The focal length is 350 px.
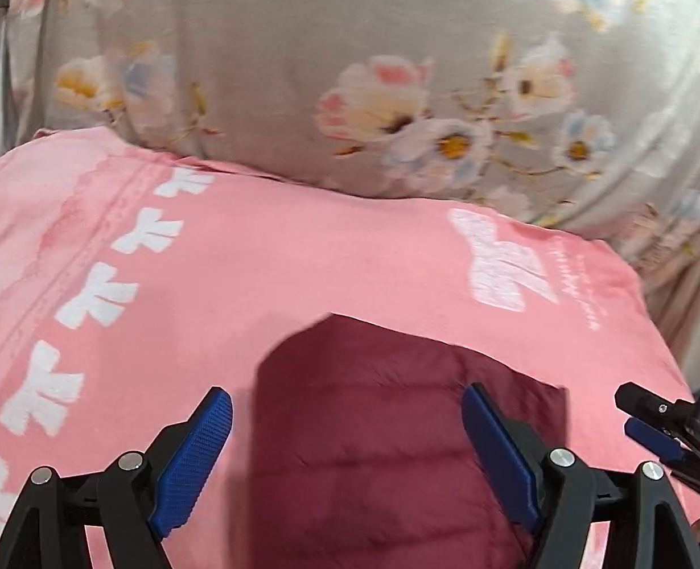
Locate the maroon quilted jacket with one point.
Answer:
(391, 464)

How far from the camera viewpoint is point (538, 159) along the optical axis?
0.630m

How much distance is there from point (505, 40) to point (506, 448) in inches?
24.01

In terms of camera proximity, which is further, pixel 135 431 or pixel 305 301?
pixel 305 301

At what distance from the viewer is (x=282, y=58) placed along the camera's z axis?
46.0cm

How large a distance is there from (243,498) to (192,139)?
62.1 centimetres

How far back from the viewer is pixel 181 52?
442 mm

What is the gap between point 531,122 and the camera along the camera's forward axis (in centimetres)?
56.9

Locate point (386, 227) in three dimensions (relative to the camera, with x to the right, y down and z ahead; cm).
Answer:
(6.4, -10.0, 61.2)

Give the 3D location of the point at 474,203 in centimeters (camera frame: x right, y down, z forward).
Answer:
(28.0, -18.1, 73.9)

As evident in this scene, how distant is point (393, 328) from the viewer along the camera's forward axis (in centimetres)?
44.9

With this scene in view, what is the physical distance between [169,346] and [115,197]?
0.318 m

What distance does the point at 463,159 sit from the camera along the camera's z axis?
64.1 centimetres

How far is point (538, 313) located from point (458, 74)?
42.5 cm

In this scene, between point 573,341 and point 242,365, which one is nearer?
point 242,365

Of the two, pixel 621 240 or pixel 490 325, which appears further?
pixel 621 240

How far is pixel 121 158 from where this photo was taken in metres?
0.532

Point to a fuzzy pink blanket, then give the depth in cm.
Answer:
(288, 276), 48.1 cm

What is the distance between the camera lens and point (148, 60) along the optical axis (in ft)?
1.461

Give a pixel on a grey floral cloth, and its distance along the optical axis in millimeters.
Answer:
[345, 65], 468 millimeters
